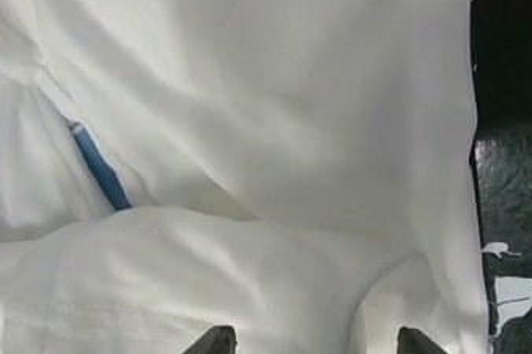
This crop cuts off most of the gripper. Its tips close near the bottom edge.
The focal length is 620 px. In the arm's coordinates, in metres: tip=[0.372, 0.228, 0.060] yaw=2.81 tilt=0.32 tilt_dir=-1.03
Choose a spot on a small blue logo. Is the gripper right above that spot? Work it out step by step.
Small blue logo: at (101, 167)
Where the gripper would land: (313, 340)
Offset right in the image ~ -0.077 m
Offset up in the image ~ 0.015 m
Image right, in the arm's axes = (cos(yaw), sin(yaw)) = (cos(2.81), sin(2.81)) = (-0.946, 0.326)
Image up, in the arm's axes = (-sin(yaw), cos(yaw)) = (-0.326, -0.946)
Move = offset right * image right + offset up * image up = -0.077 * (-0.946, 0.326) + 0.015 * (-0.326, -0.946) = (0.068, -0.039) m
New position = tip + move = (0.372, 0.228) + (0.068, -0.039) = (0.440, 0.189) m
Length of the move = sqrt(0.068**2 + (-0.039)**2) = 0.078 m
Lined up (within 0.02 m)? 0.078 >= 0.02, so no
